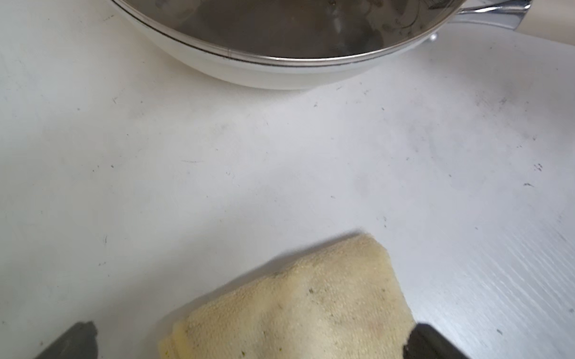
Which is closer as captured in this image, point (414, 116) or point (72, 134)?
point (72, 134)

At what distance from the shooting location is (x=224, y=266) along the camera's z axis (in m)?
0.219

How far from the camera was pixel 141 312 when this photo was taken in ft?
0.656

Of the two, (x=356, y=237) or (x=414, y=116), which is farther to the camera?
(x=414, y=116)

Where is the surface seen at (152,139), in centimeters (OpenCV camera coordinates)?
(-10.6, -3.0, 23.8)

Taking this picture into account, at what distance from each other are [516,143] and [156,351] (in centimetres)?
32.3

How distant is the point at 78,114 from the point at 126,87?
42 mm

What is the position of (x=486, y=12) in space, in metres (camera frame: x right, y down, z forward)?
(0.138, -0.110, 0.232)

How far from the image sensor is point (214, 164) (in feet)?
0.788

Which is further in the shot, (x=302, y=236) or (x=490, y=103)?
(x=490, y=103)

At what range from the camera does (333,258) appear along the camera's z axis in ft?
0.708

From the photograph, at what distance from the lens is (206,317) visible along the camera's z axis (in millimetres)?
192

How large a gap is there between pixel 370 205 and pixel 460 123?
11.6cm

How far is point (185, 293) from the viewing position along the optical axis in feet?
0.684

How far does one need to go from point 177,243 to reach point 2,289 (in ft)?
0.367

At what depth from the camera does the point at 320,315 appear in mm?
208

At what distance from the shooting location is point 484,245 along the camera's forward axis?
258 mm

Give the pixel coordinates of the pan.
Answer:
(242,74)
